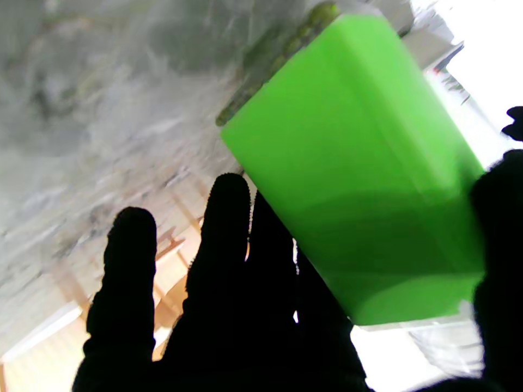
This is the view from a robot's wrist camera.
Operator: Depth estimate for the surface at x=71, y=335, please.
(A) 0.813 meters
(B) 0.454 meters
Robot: (B) 0.454 meters
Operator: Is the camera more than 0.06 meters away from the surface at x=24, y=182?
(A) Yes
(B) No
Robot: (A) Yes
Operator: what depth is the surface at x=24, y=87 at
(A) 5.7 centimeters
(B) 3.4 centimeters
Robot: (A) 5.7 centimeters
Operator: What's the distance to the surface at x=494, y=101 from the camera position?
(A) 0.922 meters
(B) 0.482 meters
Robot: (A) 0.922 meters
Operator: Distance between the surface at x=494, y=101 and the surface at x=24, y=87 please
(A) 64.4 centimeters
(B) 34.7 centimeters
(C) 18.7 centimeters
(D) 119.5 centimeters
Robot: (D) 119.5 centimeters
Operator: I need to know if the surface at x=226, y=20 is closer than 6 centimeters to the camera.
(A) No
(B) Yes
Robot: (A) No
